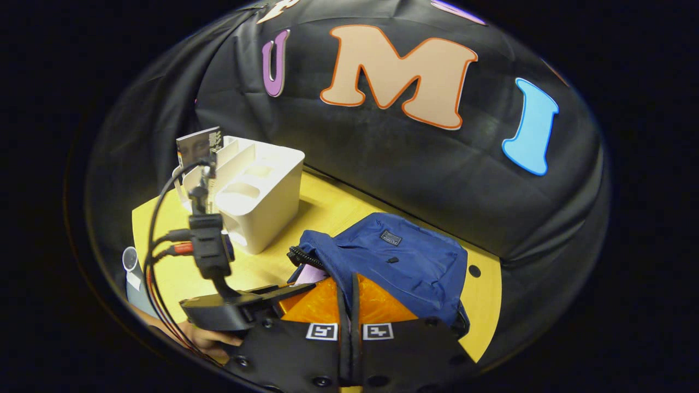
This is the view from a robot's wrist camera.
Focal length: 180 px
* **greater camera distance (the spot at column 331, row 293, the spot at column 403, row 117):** The spot at column 403, row 117
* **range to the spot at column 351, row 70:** 29.4 cm
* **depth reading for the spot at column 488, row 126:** 24.9 cm
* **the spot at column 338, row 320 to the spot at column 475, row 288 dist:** 46.4 cm
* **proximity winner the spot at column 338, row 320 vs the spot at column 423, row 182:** The spot at column 338, row 320
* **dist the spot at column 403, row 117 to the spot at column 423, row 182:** 19.4 cm
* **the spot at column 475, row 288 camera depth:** 32.2 cm
